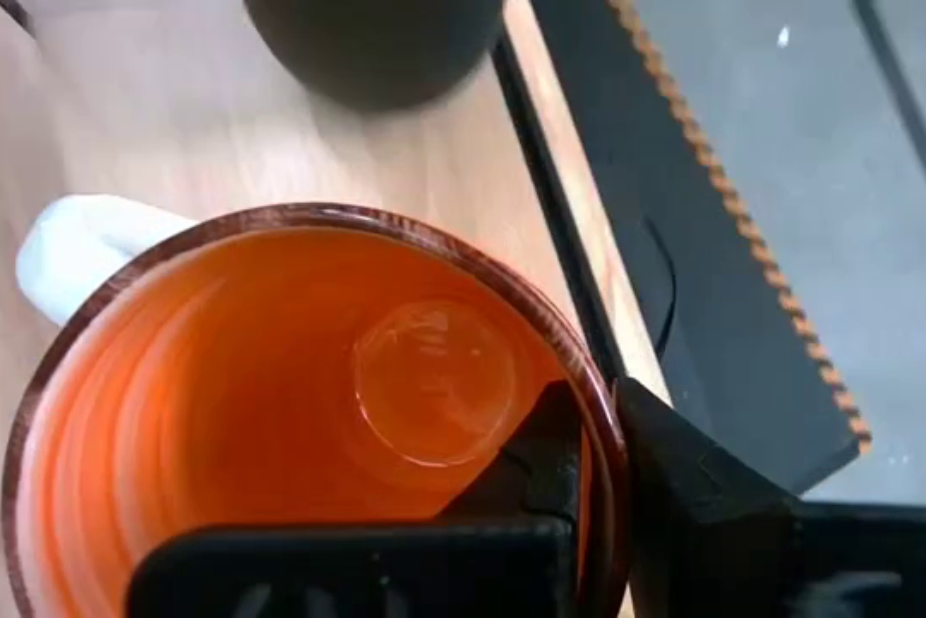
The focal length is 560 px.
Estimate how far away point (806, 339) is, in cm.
127.4
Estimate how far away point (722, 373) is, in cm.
121.8
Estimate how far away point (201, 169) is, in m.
0.245
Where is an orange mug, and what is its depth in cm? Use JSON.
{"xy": [292, 376], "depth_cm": 13.3}
